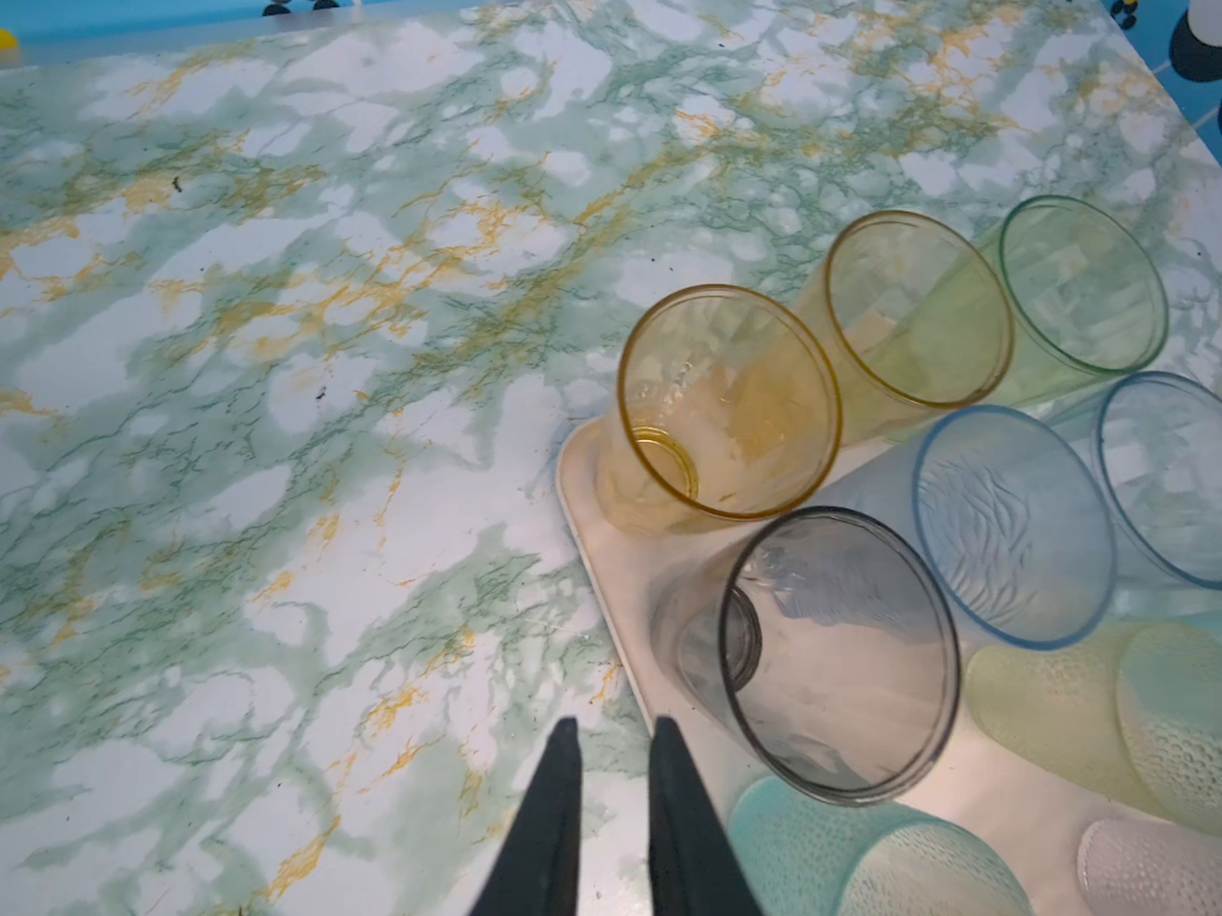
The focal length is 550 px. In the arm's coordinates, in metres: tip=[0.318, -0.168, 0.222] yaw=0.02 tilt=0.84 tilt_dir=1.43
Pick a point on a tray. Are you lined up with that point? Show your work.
Tray: at (630, 586)
Spot straight below the gripper: (531, 688)
Offset right in the image ≈ 0.053 m
Offset up in the image ≈ 0.049 m
Image right, in the arm's axes = (cos(yaw), sin(yaw)) = (cos(0.02), sin(0.02)) = (1.000, 0.020)
Image up, in the arm's axes = (-sin(yaw), cos(yaw)) = (-0.020, 1.000)
Move = offset right × image right + offset up × image up = 0.053 × (1.000, 0.020) + 0.049 × (-0.020, 1.000) = (0.052, 0.050) m
Target = tip + move = (0.318, -0.168) + (0.052, 0.050) = (0.370, -0.118) m
Distance to move = √(0.052² + 0.050²) = 0.072 m
Lined up (within 0.02 m)? 0.072 ≥ 0.02, so no
